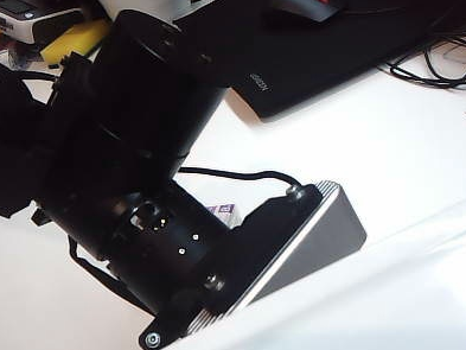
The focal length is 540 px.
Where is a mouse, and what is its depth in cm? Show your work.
Pixel: (288, 2)
Endpoints: (269, 2), (342, 8)
Apparent size = √((342 - 269)² + (8 - 2)²) = 73 px
Physical size ≈ 9.3 cm
Depth = focal length × physical size / apparent size = 540 × 9.3 / 73 = 68.8 cm
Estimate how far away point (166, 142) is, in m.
0.243
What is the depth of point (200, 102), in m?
0.239
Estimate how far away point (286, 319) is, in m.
0.135
